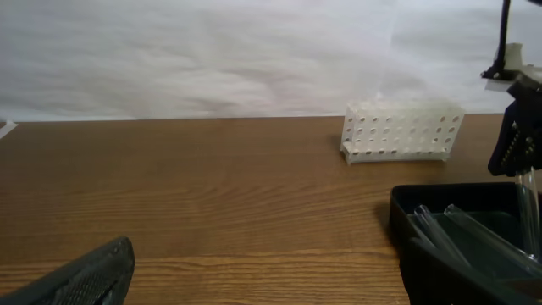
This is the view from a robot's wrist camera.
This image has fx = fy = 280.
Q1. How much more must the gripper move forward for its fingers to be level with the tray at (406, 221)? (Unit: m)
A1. approximately 0.174m

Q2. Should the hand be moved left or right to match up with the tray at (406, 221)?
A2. right

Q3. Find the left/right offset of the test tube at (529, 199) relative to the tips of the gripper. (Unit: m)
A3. right by 0.286m

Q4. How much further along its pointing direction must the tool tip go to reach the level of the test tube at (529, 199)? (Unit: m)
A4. approximately 0.199m

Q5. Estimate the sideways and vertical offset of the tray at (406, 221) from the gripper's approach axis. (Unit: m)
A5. right by 0.145m; down by 0.127m

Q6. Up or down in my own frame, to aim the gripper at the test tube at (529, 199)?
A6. down

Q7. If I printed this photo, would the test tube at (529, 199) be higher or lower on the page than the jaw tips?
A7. higher

